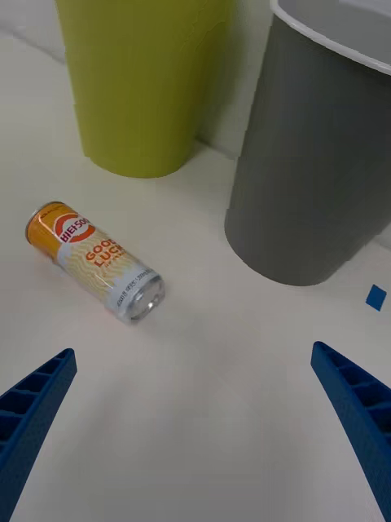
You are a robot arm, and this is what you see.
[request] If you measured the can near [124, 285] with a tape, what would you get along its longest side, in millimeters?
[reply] 141mm.
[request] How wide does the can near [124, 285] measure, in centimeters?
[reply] 4.7cm.
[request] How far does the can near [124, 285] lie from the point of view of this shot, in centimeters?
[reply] 26.4cm.
